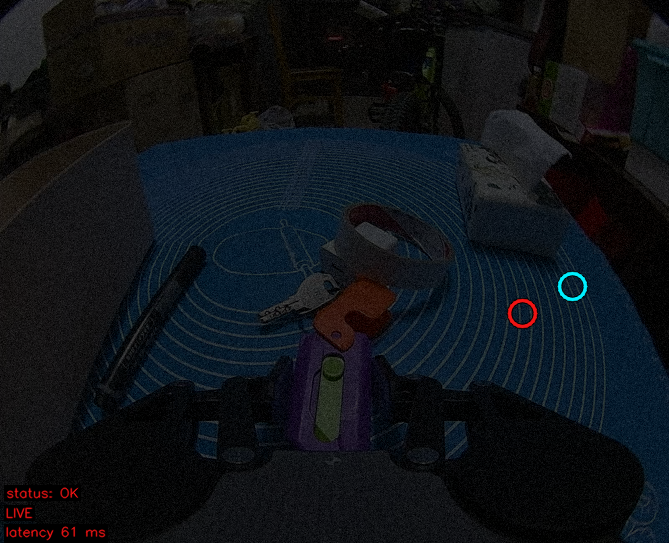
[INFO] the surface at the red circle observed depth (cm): 19.7
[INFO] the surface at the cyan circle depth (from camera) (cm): 21.6
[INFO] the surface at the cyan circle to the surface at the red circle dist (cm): 7.8
